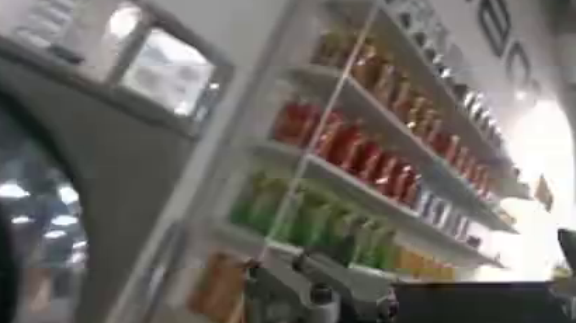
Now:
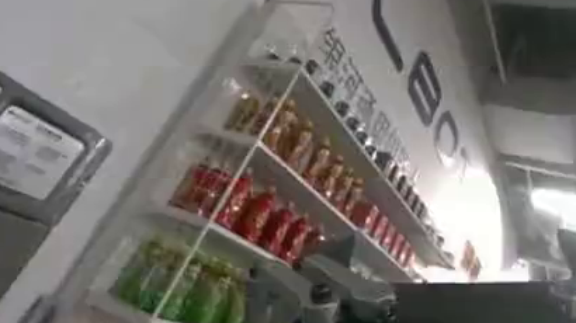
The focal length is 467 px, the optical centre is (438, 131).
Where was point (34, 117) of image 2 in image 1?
[173, 38]
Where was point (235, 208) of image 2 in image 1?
[328, 140]
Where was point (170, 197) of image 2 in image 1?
[269, 132]
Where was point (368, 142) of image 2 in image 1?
[446, 73]
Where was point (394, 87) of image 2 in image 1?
[464, 18]
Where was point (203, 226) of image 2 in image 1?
[301, 157]
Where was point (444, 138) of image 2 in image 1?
[516, 70]
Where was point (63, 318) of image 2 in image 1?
[195, 240]
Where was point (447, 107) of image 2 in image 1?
[517, 37]
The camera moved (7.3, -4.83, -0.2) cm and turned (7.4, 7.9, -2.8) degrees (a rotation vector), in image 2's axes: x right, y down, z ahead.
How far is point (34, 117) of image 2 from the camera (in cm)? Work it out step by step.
In image 1: (173, 38)
Lens distortion: too large to triangulate
Estimated depth ≈ 57.1 cm
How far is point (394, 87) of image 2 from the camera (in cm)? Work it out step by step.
In image 1: (464, 18)
Lens distortion: small
With the camera's turn undone = (464, 18) rotated by (-7.4, -7.9, 2.8) degrees = (403, 80)
Parallax in x = 403 - 394 = 9 px, too small to triangulate
Estimated depth ≈ 322.7 cm
